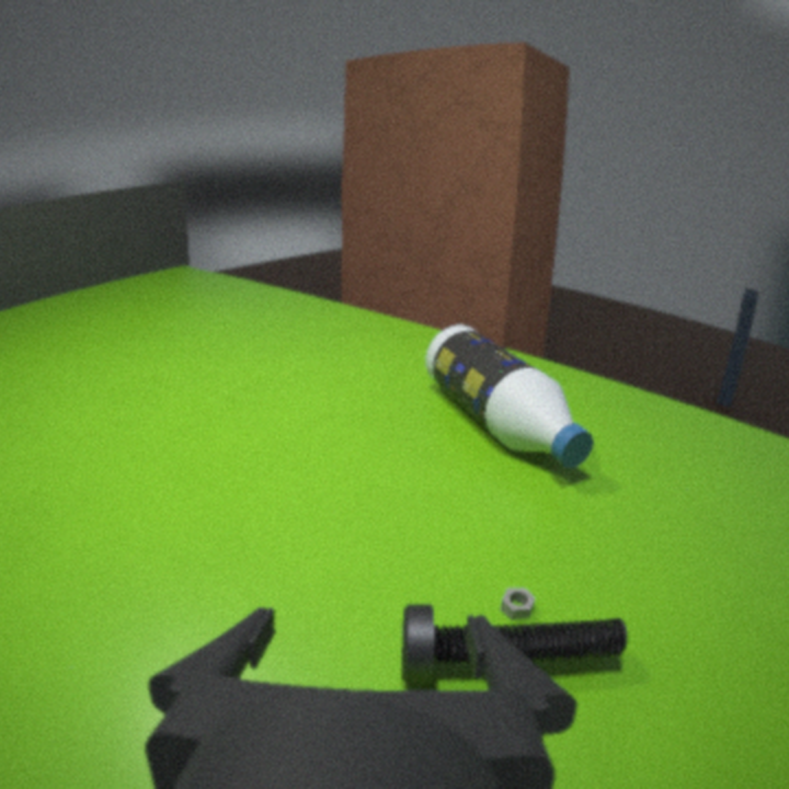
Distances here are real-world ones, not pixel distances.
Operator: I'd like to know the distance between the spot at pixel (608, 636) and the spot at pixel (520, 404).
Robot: 20 cm
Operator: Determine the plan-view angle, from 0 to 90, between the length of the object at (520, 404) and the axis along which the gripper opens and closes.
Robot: 67°
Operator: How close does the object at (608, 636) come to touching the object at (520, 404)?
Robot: 14 cm
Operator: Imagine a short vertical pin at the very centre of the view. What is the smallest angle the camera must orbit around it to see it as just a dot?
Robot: 65°
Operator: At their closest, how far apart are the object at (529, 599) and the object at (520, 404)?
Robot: 12 cm
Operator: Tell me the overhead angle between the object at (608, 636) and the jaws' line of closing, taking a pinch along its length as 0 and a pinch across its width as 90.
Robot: 0°
